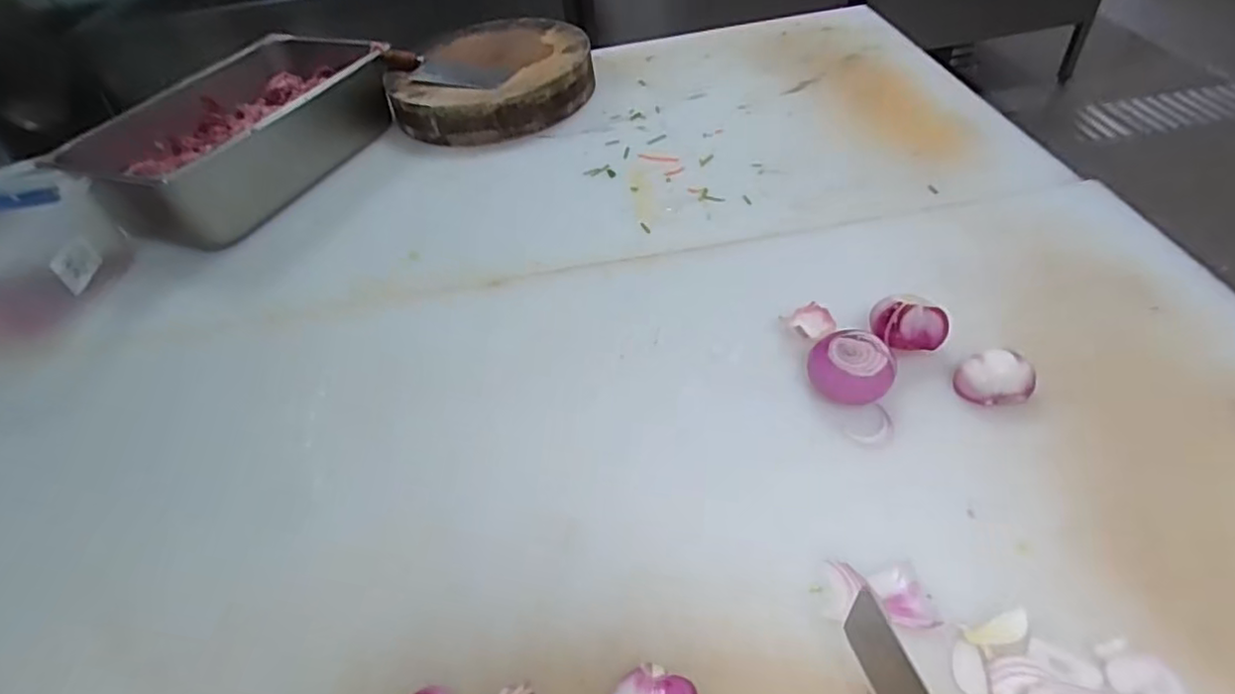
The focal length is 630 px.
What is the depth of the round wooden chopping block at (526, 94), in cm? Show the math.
Opposite edges: (388, 105), (591, 54)
Real size ≈ 41.7 cm
Size in the image = √((591 − 388)² + (105 − 54)²) = 209 px
Depth = focal length × real size ÷ size in the image = 630 × 41.7 ÷ 209 = 125.7 cm
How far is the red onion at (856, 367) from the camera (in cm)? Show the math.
Opposite edges: (805, 367), (895, 367)
Real size ≈ 9.4 cm
Size in the image = 895 − 805 = 90 px
Depth = focal length × real size ÷ size in the image = 630 × 9.4 ÷ 90 = 65.8 cm
